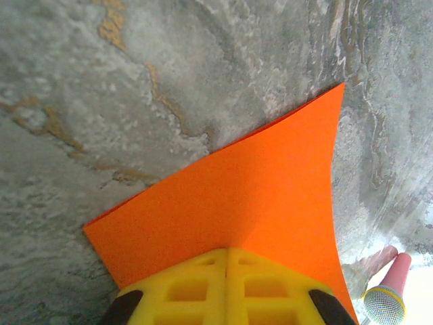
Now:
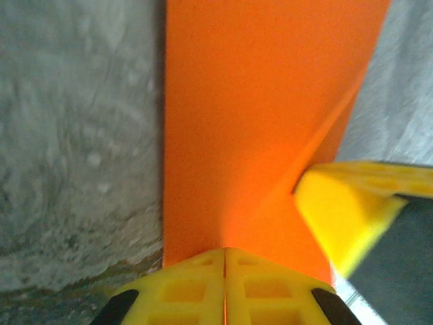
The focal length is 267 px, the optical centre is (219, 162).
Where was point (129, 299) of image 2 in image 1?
on the gripper
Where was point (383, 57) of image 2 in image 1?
[345, 178]
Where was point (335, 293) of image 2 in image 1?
on the gripper
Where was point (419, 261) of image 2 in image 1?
out of view
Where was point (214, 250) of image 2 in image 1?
on the gripper
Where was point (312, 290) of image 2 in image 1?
on the gripper
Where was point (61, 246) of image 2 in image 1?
out of view
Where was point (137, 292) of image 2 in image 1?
on the gripper
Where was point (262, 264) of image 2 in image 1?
on the gripper
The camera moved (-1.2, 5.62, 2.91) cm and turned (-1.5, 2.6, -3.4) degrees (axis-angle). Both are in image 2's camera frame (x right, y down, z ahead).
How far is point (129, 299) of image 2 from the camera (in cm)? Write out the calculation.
In image 1: it moves with the camera, so can't triangulate
Estimated depth: about 6.0 cm
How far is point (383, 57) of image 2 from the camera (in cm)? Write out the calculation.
In image 1: (345, 178)
Lens distortion: small
With the camera's turn undone = (345, 178) rotated by (1.5, -2.6, 3.4) degrees = (329, 178)
Shift in y = 178 - 57 = 121 px
Pixels from centre = 178 - 162 = 16 px
Depth = (focal length * move down - pixels from centre * move ahead) / shift = (267 * 5.62 - 16 * 2.91) / 121 = (1500.54 - 46.56) / 121 = 1453.98 / 121 = 12.0 cm
